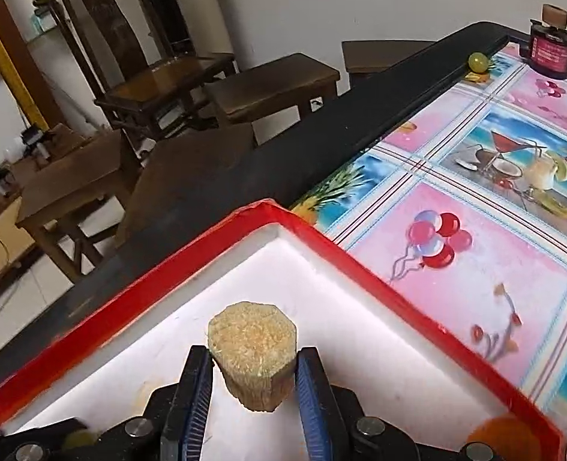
[request] Along the viewing direction, how far away is the surface at (135,107) in centimetres? Leave out the unit.
[reply] 115.6
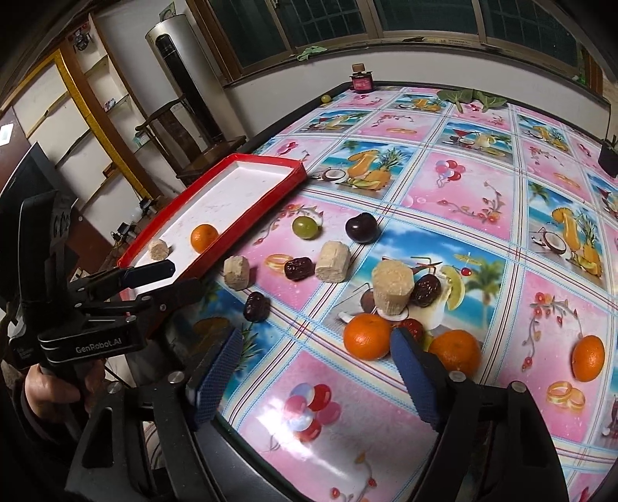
[request] Along the viewing direction, how far away is the surface at (213,110) in centimetres? Leave out the unit.
[reply] 152.9
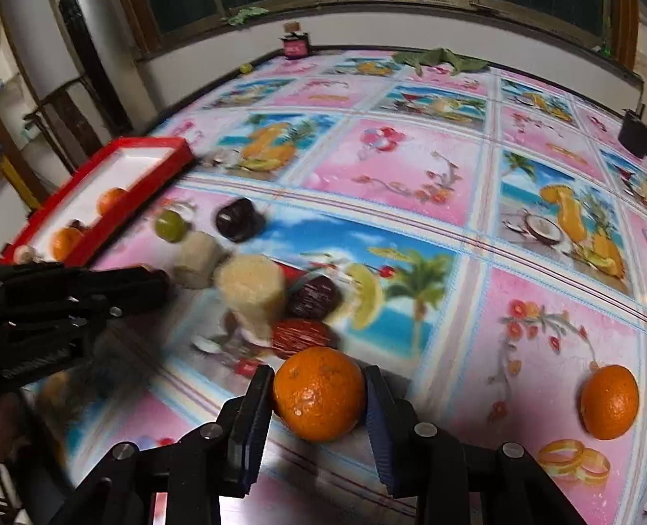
[request] Along the viewing direction, how far away is the surface at (362,143) in centimetres? Leave out the unit.
[reply] 26.1
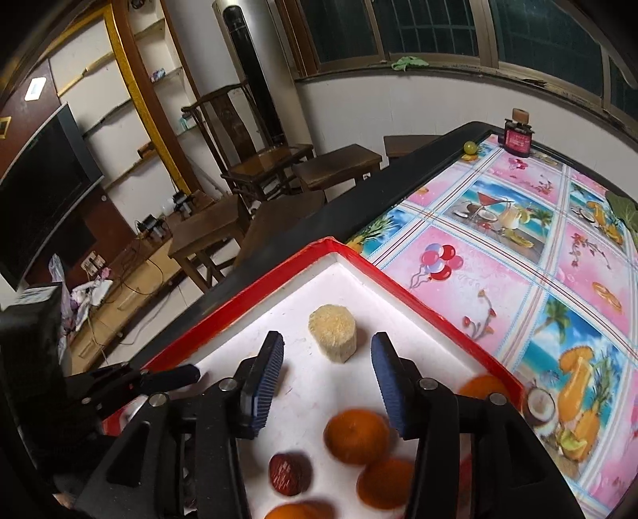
[request] Along the viewing direction, how far away is the surface at (181,280) in centimetres? Leave out the unit.
[reply] 153.8
